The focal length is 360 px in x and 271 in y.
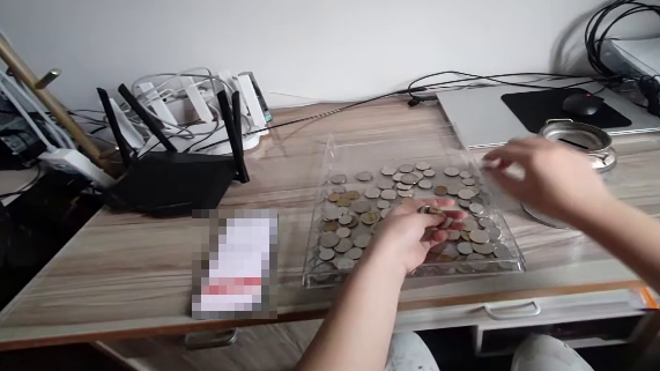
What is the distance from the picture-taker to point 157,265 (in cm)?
57.5

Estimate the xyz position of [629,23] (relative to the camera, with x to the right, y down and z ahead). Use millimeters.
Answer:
(705, -479, 660)

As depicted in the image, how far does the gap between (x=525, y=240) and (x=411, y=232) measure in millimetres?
168

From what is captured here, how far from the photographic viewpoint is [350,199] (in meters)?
0.585

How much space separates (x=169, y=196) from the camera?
64.4 cm

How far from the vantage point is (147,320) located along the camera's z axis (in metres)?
0.514

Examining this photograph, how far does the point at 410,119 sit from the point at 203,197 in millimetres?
427

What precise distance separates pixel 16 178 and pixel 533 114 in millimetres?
1155

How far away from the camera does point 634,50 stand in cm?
64.6

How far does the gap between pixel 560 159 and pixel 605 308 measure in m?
0.561

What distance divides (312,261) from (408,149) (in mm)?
291

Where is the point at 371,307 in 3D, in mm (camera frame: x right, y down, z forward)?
(42, 136, 389)

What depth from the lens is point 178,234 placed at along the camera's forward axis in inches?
24.21

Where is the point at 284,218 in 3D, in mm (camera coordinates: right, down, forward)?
(-61, 54, 585)

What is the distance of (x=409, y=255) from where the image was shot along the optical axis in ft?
1.364

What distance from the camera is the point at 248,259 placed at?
52.0cm

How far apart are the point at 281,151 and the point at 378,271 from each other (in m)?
0.502

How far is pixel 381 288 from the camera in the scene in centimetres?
39.6
